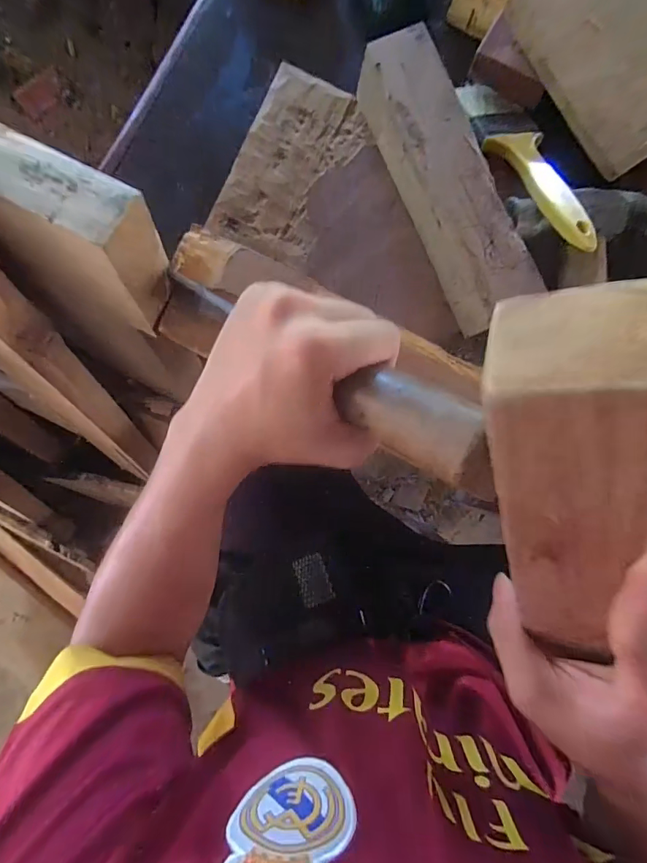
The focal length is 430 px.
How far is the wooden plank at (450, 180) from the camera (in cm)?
28.2
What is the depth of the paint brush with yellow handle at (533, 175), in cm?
29.1
